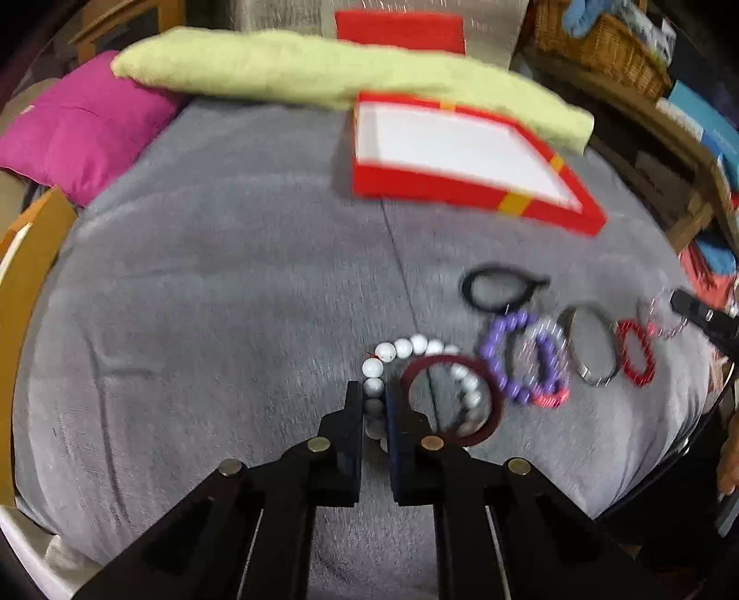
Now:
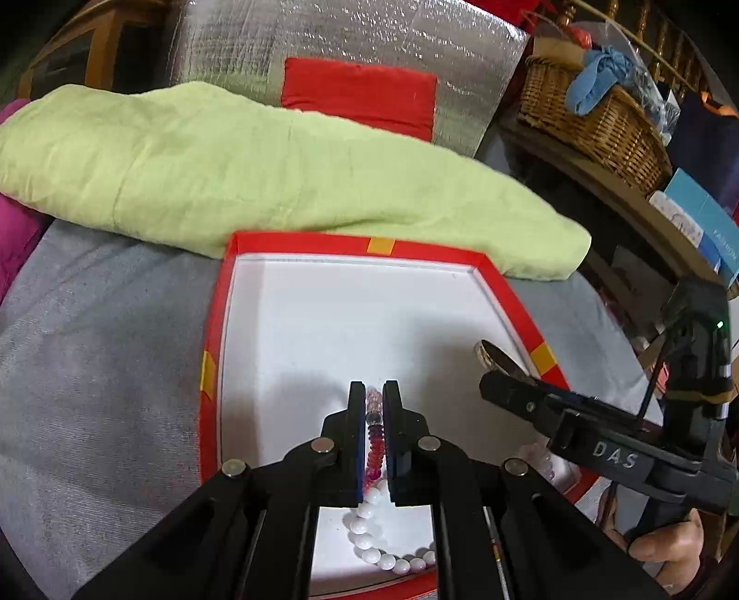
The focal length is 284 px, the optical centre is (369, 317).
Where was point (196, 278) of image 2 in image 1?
[324, 114]
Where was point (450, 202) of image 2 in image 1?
[478, 86]
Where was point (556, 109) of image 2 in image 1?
[561, 34]
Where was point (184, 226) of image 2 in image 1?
[316, 87]
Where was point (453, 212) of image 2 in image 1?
[481, 90]
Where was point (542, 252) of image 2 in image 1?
[551, 120]
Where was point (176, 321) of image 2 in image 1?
[319, 125]
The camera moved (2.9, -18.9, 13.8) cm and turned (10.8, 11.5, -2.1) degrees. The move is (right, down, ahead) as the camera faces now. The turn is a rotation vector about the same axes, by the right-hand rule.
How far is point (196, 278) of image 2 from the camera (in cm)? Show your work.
Match in image 1: (324, 114)
Lens distortion: too large to triangulate
Depth ~ 21.0 cm
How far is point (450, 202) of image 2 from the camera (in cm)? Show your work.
Match in image 1: (478, 86)
Lens distortion: too large to triangulate
Depth ~ 31.0 cm
